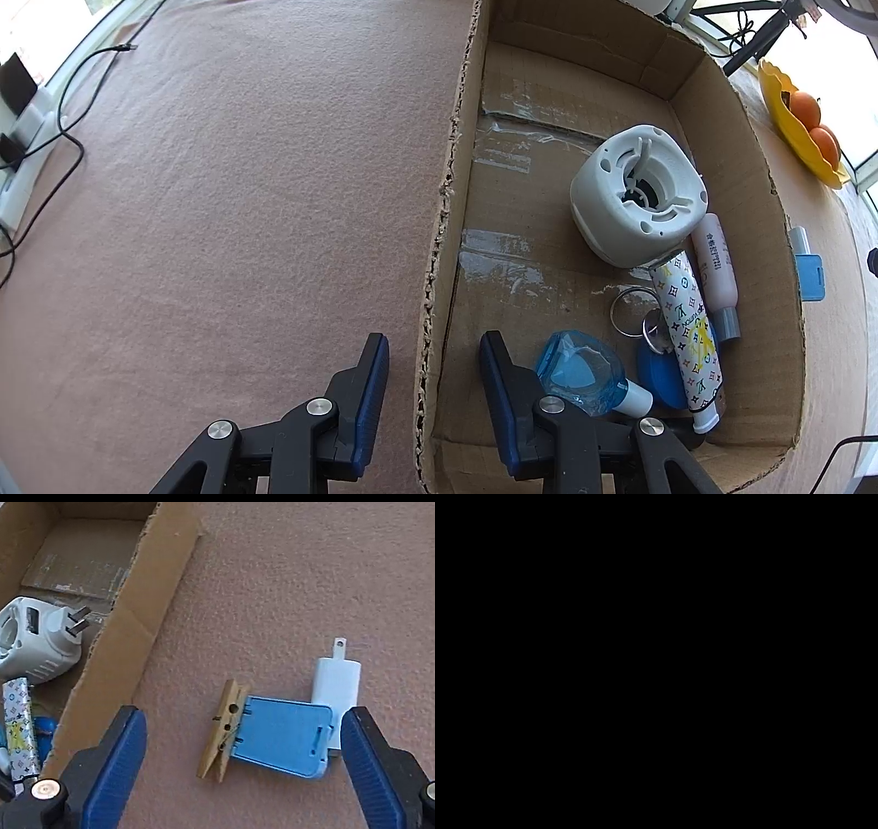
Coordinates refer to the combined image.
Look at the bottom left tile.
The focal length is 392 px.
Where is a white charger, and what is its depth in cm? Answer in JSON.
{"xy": [338, 683], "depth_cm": 19.2}
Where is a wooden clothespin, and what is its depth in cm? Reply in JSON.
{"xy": [220, 730], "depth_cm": 21.0}
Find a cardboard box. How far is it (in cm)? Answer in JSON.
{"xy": [138, 629], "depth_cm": 23.5}
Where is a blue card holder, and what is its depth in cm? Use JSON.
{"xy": [281, 736], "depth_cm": 18.9}
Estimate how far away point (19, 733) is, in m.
0.211
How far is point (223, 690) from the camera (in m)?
0.239
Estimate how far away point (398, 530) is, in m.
0.268
